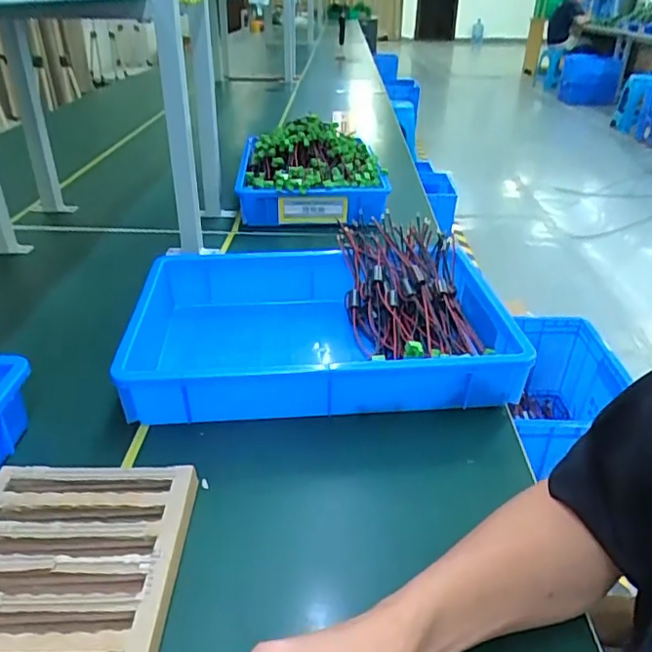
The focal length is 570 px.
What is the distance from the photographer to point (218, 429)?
1.922 ft

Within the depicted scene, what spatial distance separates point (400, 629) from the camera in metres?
0.33

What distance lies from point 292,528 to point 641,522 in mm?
271

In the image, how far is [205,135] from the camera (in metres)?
0.83

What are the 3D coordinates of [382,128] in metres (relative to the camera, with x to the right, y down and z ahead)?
(0.159, -0.561, 1.623)

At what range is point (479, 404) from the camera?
613 millimetres

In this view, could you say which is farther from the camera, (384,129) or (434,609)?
(384,129)

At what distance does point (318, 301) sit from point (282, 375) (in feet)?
0.83

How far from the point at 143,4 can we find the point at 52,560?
582 mm

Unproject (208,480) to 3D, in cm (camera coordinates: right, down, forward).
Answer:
(-11.0, 14.5, 53.5)

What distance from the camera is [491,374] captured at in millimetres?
580

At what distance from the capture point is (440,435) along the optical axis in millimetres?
585

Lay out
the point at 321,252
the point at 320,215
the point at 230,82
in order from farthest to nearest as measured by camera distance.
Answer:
the point at 230,82 > the point at 320,215 > the point at 321,252

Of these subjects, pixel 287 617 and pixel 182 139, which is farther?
pixel 182 139

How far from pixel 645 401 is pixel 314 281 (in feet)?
1.52

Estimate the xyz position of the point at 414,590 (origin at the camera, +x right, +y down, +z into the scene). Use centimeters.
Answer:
(5.6, 16.8, 36.2)

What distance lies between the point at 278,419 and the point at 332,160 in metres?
0.57

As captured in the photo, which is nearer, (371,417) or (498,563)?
(498,563)

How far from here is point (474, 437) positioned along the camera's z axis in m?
0.59

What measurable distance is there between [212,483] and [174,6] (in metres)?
0.51

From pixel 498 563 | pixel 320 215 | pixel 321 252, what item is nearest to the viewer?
pixel 498 563

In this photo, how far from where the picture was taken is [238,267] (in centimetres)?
75.0

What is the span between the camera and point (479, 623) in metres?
0.36
